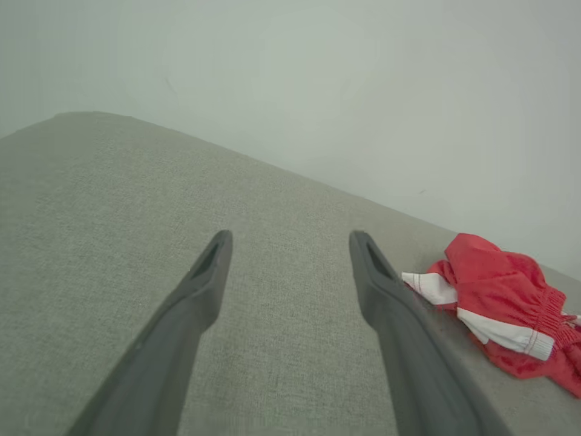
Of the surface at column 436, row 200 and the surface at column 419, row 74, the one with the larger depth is the surface at column 436, row 200.
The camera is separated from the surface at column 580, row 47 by 19.3 inches.
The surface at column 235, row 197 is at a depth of 12.9 inches.
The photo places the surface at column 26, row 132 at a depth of 12.8 inches.
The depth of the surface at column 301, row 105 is 21.9 inches.
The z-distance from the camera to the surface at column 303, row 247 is 11.7 inches.
